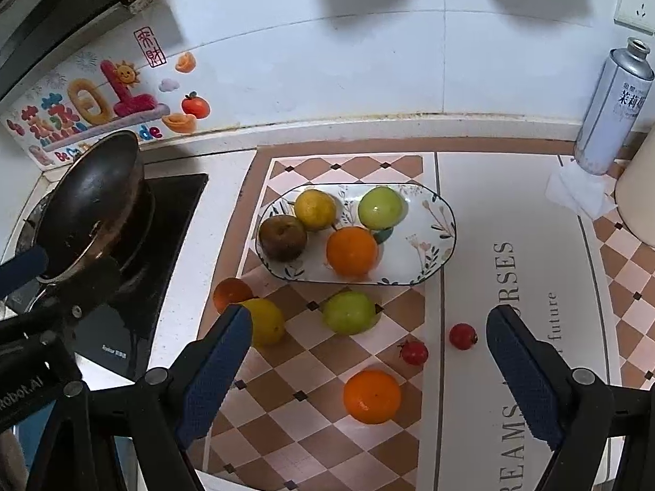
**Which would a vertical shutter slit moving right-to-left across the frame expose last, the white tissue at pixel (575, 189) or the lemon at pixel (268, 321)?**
The lemon.

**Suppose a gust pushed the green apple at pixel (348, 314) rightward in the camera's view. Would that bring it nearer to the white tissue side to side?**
Yes.

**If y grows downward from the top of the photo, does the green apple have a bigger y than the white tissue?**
Yes.

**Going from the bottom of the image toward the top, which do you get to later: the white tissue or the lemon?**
The white tissue.

